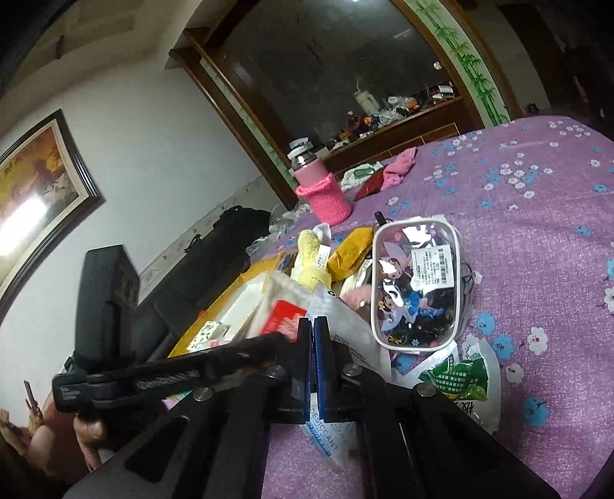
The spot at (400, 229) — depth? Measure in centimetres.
The spot at (400, 229) has a depth from the camera of 19.5 cm.
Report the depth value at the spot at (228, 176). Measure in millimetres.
The spot at (228, 176) sits 1718 mm from the camera.
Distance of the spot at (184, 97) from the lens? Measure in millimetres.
Looking through the camera, the spot at (184, 97) is about 1391 mm away.
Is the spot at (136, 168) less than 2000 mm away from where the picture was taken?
Yes
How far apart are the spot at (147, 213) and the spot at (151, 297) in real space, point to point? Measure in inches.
The distance of the spot at (147, 213) from the spot at (151, 297) is about 22.1 in.
